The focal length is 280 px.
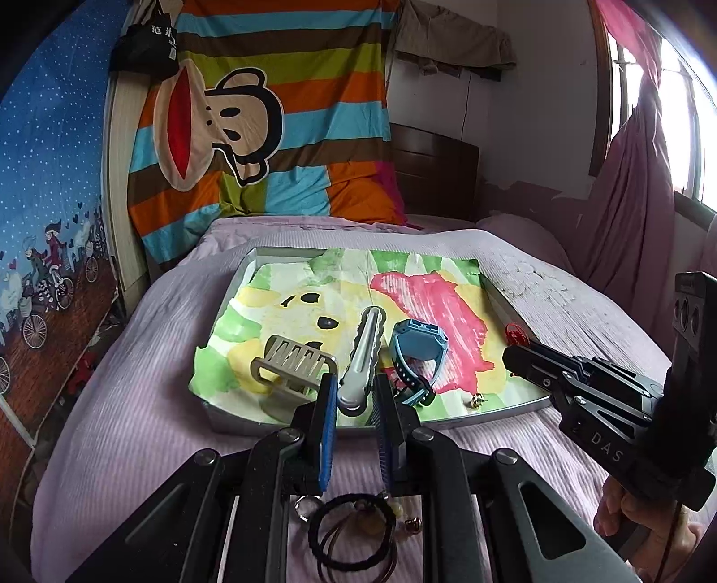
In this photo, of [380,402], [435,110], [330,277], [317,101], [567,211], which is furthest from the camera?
[435,110]

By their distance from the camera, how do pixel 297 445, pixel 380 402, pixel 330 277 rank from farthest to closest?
pixel 330 277 → pixel 380 402 → pixel 297 445

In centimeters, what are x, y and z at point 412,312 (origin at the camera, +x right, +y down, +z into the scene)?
(7.1, 0.0, 33.8)

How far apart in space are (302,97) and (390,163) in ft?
1.951

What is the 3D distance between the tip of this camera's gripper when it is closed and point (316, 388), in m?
0.050

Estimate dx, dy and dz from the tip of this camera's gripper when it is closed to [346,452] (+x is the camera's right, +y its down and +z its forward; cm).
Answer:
(-0.6, 6.6, 5.1)

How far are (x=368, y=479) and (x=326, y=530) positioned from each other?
0.048m

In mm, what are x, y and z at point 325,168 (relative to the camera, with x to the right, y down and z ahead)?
(-136, -670, 1154)

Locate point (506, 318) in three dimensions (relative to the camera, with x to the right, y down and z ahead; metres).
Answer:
(0.211, 0.008, 0.343)

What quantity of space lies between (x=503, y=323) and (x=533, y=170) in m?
1.302

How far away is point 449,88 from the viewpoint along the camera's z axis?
3.986ft

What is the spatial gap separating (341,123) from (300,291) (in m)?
1.205

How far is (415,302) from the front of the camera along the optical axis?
35.3 cm

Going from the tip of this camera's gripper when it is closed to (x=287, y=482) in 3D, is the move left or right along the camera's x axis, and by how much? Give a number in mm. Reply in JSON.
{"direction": "left", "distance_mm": 17}

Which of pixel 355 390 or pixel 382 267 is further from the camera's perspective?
pixel 382 267

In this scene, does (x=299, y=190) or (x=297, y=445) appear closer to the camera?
(x=297, y=445)

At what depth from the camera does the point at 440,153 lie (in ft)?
4.651

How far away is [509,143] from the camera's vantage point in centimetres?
122.3

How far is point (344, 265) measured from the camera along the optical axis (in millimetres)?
366

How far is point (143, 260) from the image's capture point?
3.415 feet

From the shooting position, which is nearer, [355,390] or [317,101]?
[355,390]

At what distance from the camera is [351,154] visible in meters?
1.190

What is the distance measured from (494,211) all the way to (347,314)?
5.100 ft

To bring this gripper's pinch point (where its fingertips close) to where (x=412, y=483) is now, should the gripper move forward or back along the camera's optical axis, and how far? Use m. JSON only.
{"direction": "back", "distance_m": 0.068}

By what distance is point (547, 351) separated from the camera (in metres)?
0.149

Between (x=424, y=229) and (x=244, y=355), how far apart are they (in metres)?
1.235

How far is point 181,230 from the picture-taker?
0.959 m
